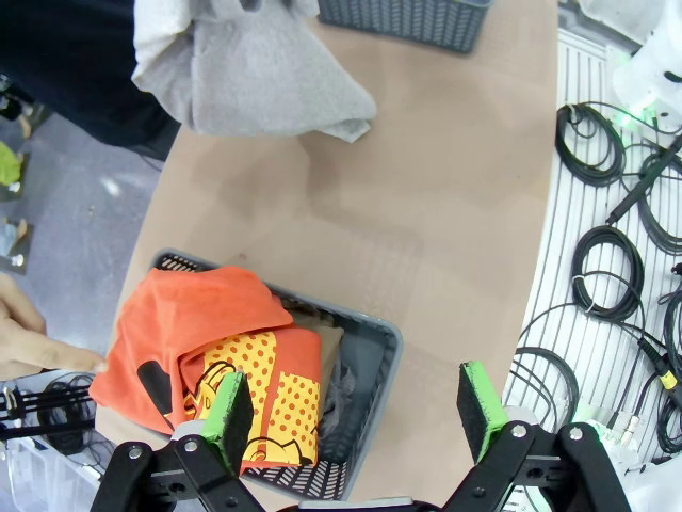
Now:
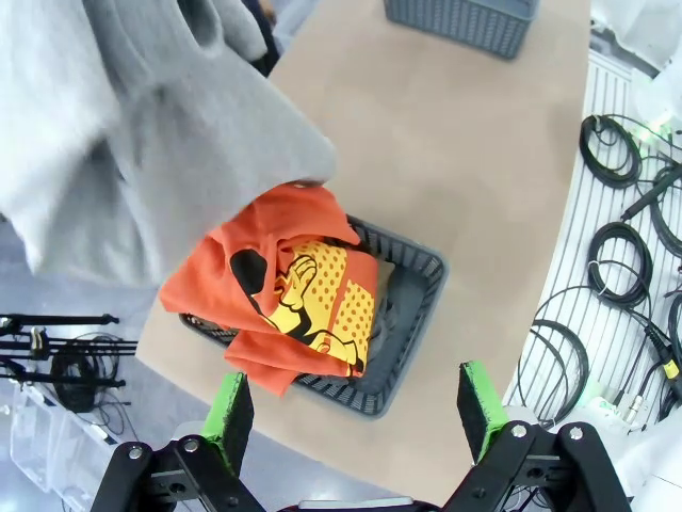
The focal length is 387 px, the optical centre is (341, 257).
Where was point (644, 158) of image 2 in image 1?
[627, 147]
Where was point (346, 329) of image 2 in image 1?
[285, 428]
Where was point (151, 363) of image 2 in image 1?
[110, 436]
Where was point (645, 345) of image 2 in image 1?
[639, 358]
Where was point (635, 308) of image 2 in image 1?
[626, 320]
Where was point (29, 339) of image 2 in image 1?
[4, 400]
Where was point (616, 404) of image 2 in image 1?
[610, 427]
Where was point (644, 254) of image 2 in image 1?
[633, 258]
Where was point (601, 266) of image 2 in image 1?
[587, 278]
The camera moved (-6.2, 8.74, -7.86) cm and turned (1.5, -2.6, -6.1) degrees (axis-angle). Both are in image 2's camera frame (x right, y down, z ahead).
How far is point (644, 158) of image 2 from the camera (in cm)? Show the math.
In image 1: (627, 147)
Lens distortion: too large to triangulate
Depth ≈ 70.4 cm
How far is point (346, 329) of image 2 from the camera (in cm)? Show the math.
In image 1: (285, 428)
Lens distortion: too large to triangulate
Depth ≈ 41.9 cm
